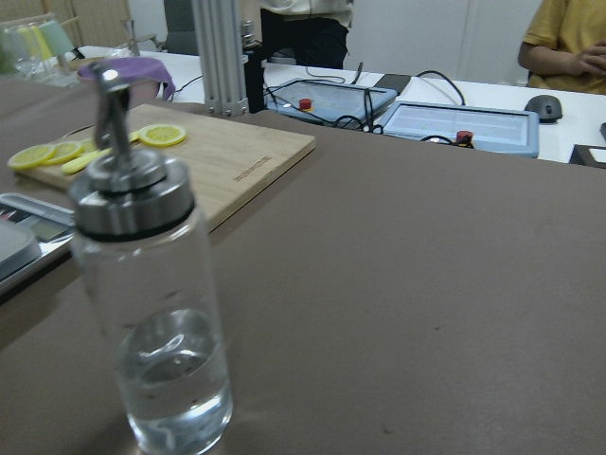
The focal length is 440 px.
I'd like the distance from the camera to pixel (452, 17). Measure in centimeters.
217.4

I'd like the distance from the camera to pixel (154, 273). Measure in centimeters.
19.2

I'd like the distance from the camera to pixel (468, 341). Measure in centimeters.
32.0

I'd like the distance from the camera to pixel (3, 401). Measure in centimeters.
28.8

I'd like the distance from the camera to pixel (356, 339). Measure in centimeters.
32.4

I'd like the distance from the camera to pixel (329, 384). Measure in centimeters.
29.3

